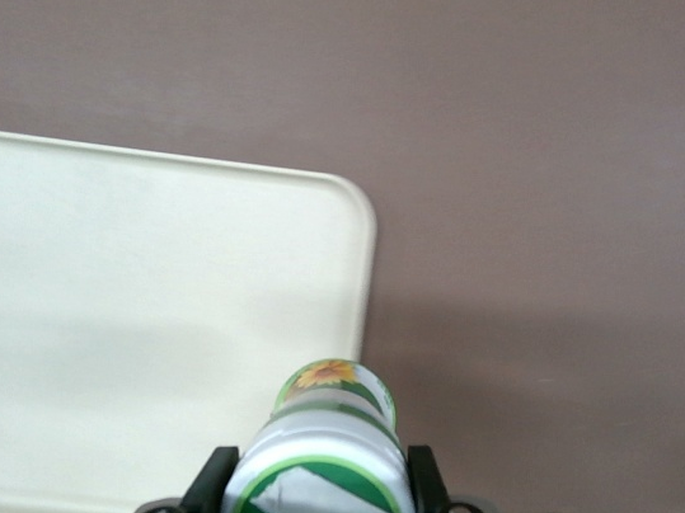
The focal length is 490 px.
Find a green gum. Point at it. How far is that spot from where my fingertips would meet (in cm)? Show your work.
Where the fingertips would meet: at (324, 463), depth ≈ 15.5 cm
Green gum: at (318, 492), depth ≈ 12.7 cm
Forward = object depth − fingertip depth = 12.7 − 15.5 = -2.8 cm
Right of the fingertips ≈ 0.0 cm
Down from the fingertips ≈ -0.2 cm
Straight-line distance = √(forward² + right² + down²) = √((-2.8)² + 0.0² + (-0.2)²) = 2.8 cm
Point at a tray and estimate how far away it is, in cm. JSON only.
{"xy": [135, 320], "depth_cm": 33.1}
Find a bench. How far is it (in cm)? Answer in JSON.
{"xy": [553, 182], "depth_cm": 32.2}
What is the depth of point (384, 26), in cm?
30.3
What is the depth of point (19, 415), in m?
0.341
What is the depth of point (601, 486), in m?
0.363
